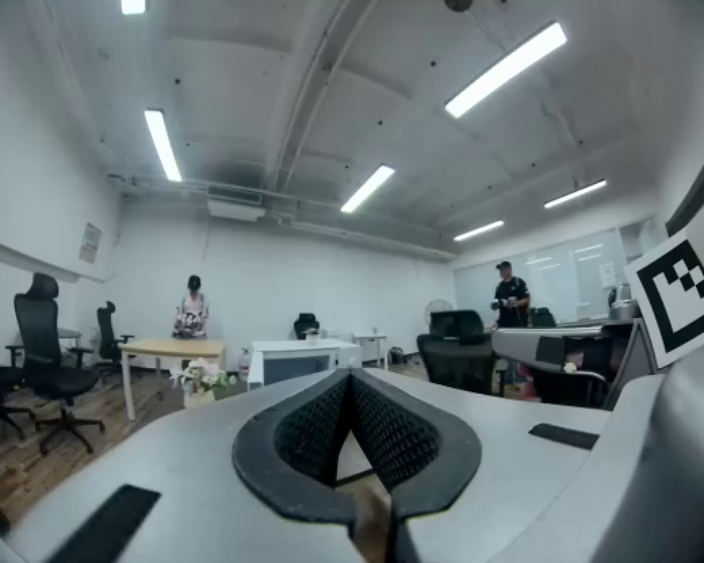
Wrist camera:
**Question:** Compute the depth difference, the surface at (x=345, y=237) minus the surface at (x=284, y=138). No need to be exact.
**Answer:** 196 centimetres

**Question:** Compute the depth difference, the surface at (x=479, y=217) minus the surface at (x=209, y=271). No need to be exact.
**Answer:** 186 centimetres

**Question:** Compute the depth difference, the surface at (x=320, y=256) minus the surface at (x=367, y=187). No need to be exact.
**Answer:** 154 centimetres

**Question:** Please report the distance between the lens and the surface at (x=391, y=206). No need to be exact.
**Answer:** 470 centimetres

